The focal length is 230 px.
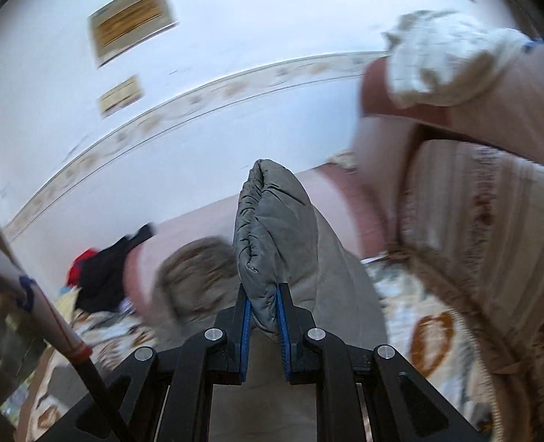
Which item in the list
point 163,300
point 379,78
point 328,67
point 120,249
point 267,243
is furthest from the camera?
point 120,249

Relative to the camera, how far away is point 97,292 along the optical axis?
2.152ft

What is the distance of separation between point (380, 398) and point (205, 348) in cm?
6.0

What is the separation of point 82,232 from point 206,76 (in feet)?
2.682

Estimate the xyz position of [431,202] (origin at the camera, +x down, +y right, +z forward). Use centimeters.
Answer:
(-4.8, 38.7, 45.7)

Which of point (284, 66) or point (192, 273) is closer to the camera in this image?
point (192, 273)

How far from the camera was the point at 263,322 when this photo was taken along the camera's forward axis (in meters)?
0.105

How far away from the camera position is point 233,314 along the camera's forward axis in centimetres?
9.5

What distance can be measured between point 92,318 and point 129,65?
3.035ft

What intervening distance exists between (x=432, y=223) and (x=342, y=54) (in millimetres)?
645

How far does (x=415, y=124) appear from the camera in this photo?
48.8 cm

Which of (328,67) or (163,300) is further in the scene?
(328,67)

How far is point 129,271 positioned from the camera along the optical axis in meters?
0.641

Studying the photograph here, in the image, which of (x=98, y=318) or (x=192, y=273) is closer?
(x=192, y=273)

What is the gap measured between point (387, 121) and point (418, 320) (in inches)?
22.57

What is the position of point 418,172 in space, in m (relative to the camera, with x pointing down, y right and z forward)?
(-0.128, 0.377, 0.490)

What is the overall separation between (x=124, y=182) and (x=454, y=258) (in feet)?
3.394

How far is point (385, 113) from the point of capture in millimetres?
607

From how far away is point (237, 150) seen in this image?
738 mm

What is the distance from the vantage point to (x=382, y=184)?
0.620 metres

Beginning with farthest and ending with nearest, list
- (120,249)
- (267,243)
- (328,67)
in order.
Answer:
(120,249) → (328,67) → (267,243)

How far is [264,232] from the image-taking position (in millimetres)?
126

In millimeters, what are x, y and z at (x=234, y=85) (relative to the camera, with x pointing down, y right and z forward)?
(-443, -116, 648)
